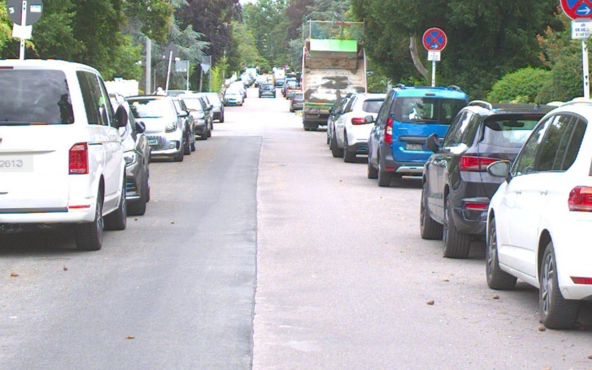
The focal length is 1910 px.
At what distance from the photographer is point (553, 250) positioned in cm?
1410

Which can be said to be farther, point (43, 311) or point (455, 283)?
point (455, 283)

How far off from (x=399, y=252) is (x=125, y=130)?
11.4 ft

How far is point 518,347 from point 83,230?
8021 millimetres

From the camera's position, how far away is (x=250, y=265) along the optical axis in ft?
58.8

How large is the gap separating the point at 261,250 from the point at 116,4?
31400 mm

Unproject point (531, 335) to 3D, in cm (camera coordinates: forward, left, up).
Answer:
(1337, -164, -105)

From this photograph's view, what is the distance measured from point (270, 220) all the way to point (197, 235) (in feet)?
9.63

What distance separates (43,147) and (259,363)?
784 cm

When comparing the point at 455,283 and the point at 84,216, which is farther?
the point at 84,216

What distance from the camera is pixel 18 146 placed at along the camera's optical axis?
18.8m

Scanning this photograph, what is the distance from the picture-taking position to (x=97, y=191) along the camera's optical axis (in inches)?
744

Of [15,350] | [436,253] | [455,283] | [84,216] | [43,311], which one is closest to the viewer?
[15,350]

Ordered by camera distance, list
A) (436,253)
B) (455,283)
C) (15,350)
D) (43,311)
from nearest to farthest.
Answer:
(15,350), (43,311), (455,283), (436,253)

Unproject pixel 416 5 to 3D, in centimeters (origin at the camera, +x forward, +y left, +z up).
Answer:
(5808, -369, 544)

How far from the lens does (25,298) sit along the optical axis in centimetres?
1513

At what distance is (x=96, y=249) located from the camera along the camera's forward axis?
63.9 feet

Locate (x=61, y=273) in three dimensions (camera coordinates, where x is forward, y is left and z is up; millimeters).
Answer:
(17261, 2114, -795)

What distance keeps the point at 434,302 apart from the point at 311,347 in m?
3.21

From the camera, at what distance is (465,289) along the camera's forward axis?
16.5 m

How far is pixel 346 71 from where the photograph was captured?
7584cm

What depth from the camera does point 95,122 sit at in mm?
18927

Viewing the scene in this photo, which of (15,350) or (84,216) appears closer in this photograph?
(15,350)
